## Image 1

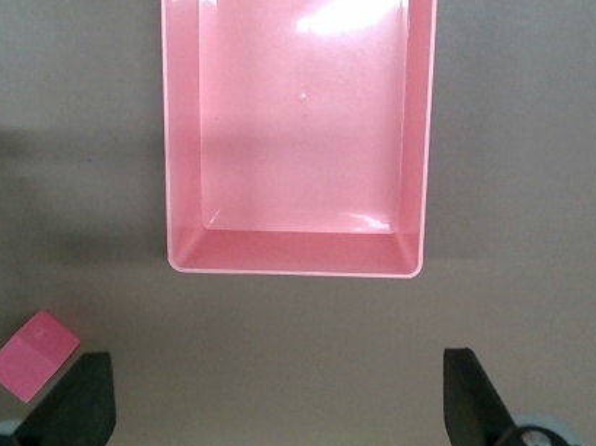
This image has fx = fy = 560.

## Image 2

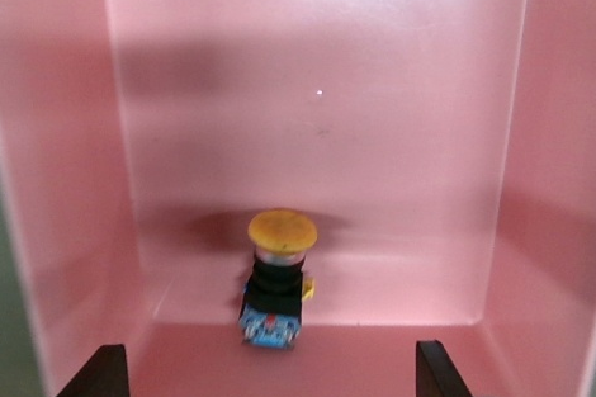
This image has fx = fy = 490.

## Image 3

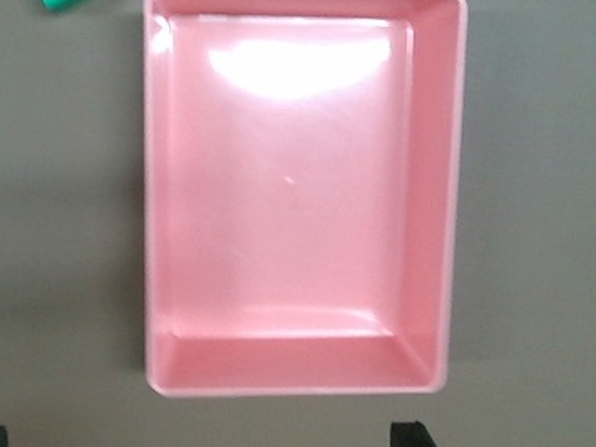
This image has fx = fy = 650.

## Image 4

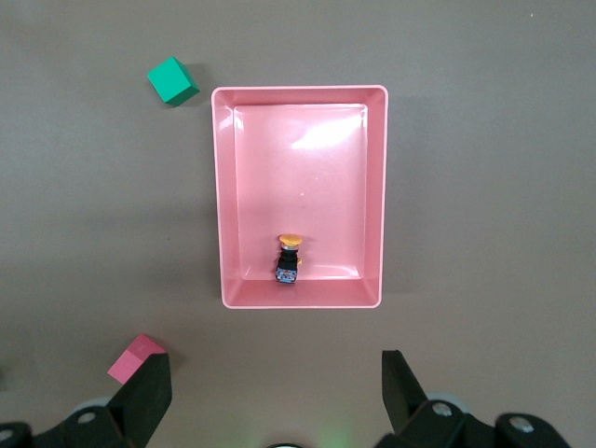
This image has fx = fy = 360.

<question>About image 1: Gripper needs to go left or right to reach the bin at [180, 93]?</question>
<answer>Left.</answer>
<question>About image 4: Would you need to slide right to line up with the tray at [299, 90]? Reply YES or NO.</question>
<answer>YES.</answer>
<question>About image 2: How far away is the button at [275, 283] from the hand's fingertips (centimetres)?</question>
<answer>12 centimetres.</answer>
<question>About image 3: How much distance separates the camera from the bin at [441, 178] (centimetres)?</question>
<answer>53 centimetres.</answer>
